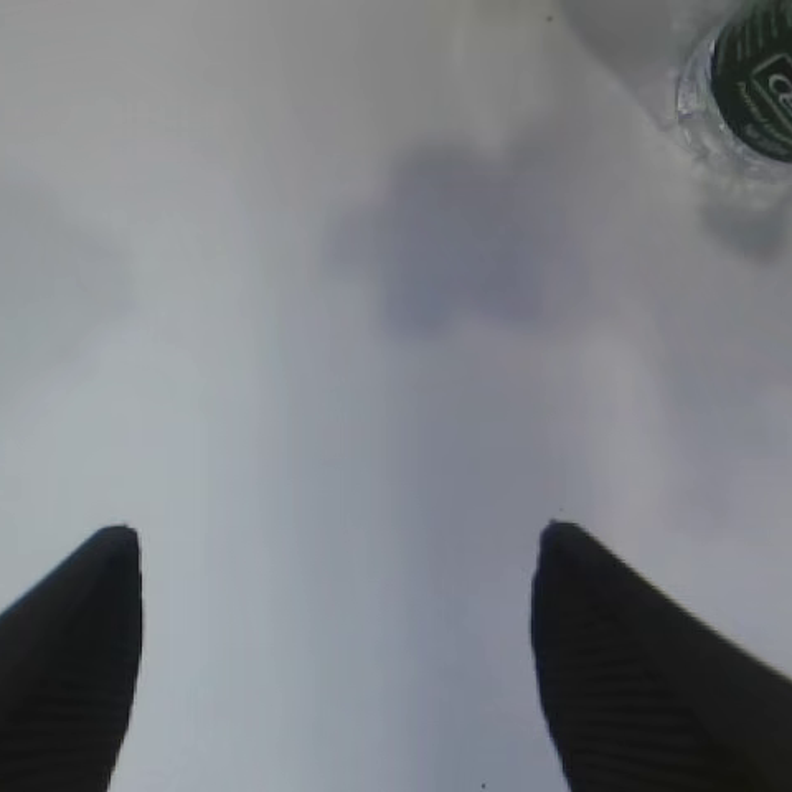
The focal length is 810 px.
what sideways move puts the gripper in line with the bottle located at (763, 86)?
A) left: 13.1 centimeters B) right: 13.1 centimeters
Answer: B)
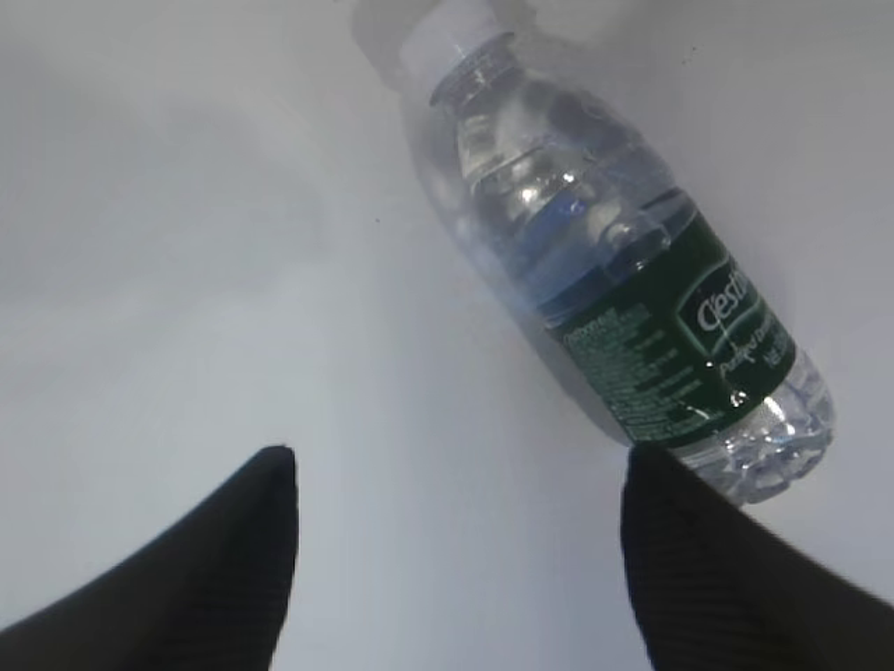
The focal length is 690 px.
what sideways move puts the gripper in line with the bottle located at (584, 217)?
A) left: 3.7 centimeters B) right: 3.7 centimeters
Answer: B)
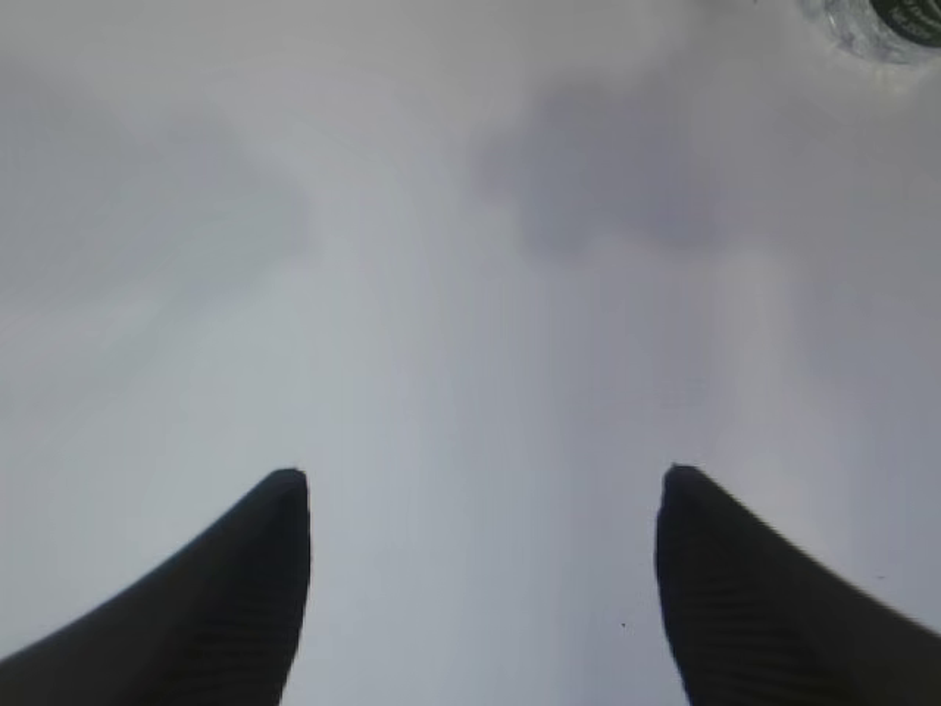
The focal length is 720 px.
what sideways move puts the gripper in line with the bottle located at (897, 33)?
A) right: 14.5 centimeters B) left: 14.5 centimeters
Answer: A)
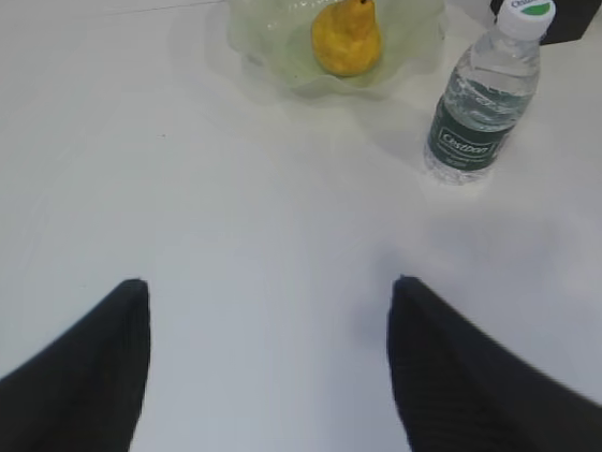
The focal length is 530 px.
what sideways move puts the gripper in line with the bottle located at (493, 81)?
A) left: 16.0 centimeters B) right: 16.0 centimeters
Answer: B)
